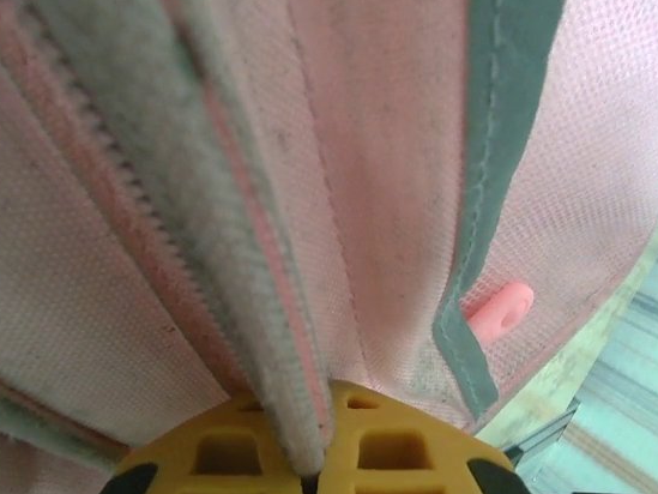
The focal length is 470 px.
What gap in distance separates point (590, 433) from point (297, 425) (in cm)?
81.8

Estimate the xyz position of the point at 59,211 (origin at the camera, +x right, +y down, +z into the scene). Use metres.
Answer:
(-0.035, -0.005, 0.058)

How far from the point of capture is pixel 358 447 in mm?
70

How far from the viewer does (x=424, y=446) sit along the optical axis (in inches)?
2.71

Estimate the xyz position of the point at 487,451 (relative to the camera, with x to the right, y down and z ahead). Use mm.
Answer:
(22, 28, 67)

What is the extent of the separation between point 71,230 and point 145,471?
3.3 cm

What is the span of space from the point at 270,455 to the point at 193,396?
25 millimetres

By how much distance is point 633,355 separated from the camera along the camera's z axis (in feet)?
2.285

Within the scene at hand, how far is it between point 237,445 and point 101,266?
0.034 metres

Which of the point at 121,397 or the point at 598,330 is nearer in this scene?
the point at 121,397

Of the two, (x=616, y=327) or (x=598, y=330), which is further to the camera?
(x=616, y=327)

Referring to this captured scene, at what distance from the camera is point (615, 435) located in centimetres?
71.0

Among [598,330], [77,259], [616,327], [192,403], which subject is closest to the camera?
[77,259]

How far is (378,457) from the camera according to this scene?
74mm

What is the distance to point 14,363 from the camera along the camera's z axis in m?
0.069

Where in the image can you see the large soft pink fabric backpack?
(67, 248)

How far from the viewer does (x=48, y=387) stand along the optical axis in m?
0.075

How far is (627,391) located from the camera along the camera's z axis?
70.1 centimetres
